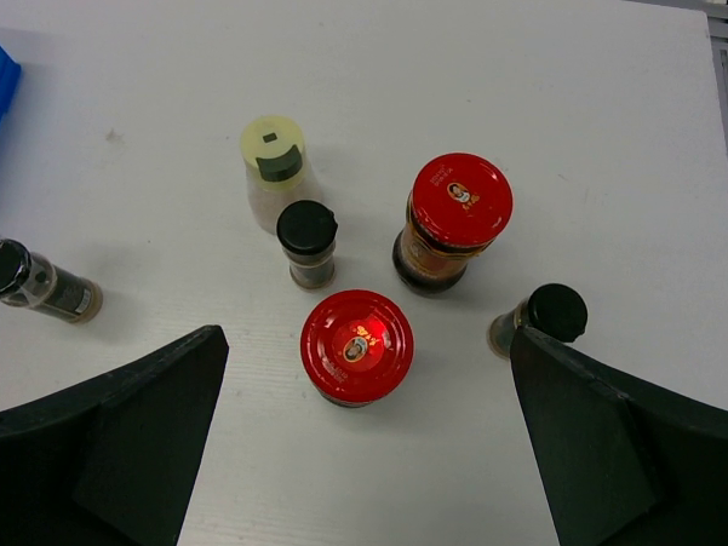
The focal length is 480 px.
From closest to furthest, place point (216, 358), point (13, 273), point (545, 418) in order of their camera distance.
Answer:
point (545, 418), point (216, 358), point (13, 273)

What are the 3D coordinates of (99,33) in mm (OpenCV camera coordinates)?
(-272, -247, 484)

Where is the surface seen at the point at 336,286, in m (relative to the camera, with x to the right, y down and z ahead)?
(-0.024, 0.012, 0.420)

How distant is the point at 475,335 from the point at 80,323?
1.097 feet

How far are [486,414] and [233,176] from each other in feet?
1.016

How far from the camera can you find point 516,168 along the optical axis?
466 mm

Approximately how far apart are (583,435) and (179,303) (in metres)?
0.370

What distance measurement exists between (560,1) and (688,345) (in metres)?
0.396

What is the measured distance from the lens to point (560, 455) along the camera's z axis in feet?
0.362

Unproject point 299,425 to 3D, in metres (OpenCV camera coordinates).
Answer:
(-0.052, 0.123, 0.385)

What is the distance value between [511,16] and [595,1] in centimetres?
10.5

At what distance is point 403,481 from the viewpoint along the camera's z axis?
0.377m

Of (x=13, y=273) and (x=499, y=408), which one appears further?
(x=499, y=408)

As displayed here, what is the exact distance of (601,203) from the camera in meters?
0.461

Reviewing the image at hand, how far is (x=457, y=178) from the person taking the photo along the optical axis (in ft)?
1.010

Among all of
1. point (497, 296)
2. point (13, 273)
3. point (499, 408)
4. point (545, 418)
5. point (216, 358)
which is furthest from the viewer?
point (497, 296)

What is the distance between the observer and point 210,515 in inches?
14.24

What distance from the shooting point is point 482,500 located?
0.376m

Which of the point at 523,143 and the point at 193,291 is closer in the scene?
the point at 193,291

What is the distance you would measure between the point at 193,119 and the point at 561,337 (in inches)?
15.05

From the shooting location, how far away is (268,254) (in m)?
0.425

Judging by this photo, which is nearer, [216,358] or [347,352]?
[216,358]

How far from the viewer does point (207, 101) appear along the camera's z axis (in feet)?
1.535
